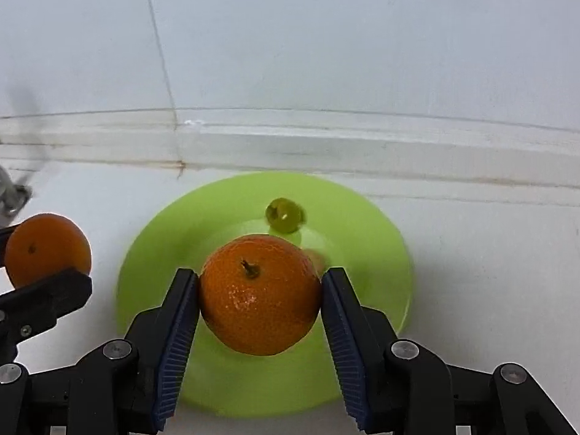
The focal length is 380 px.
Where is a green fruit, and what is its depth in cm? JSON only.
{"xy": [283, 215], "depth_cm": 30.0}
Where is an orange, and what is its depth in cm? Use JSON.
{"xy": [259, 284], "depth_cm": 10.5}
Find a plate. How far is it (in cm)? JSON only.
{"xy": [348, 229], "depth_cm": 29.8}
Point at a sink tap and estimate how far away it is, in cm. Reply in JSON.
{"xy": [0, 190], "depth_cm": 37.7}
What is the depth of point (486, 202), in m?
0.319
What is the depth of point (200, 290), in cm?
11.3
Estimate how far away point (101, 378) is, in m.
0.065
